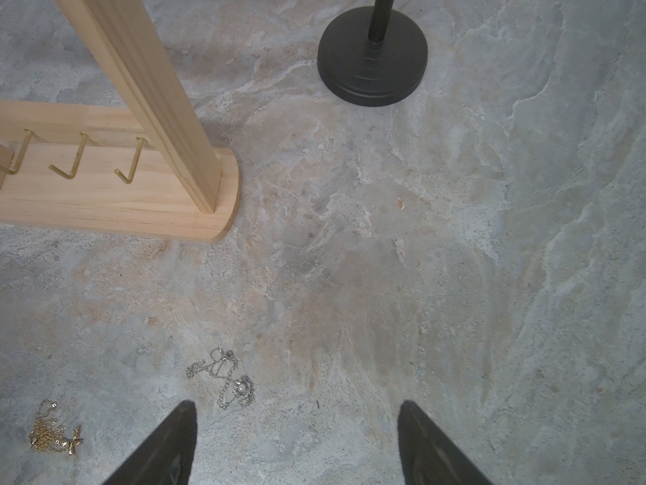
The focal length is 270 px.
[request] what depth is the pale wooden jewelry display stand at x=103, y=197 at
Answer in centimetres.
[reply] 23.7
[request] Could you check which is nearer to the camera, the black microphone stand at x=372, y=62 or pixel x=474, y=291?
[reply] pixel x=474, y=291
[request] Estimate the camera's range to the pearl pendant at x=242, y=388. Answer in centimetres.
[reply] 20.7
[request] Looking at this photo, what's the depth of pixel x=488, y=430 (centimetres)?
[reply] 21.4
